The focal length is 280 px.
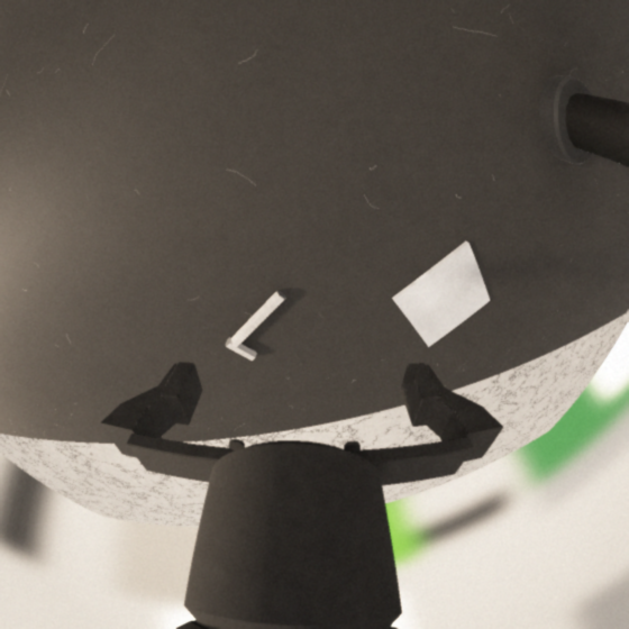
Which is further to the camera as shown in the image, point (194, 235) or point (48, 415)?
point (48, 415)

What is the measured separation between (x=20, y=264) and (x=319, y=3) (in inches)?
12.12

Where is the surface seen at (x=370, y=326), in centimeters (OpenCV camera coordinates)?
(5.1, 1.1, 25.1)

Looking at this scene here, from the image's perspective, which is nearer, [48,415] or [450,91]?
[450,91]

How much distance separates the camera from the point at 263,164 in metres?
0.155

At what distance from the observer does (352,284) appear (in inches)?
8.69

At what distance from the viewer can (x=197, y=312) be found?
0.697 feet

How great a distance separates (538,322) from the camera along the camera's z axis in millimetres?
307

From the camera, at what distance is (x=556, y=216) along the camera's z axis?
20.6cm

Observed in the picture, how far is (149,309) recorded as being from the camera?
0.202 m

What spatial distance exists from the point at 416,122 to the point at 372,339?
192 millimetres

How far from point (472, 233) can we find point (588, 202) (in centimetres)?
20.4

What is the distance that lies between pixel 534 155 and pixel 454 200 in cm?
10.5

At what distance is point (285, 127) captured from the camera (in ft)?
0.468

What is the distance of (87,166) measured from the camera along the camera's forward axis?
12.5 cm

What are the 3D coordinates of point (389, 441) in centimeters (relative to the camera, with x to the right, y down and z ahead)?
(58.9, 100.4, 197.6)

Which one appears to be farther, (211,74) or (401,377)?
(401,377)
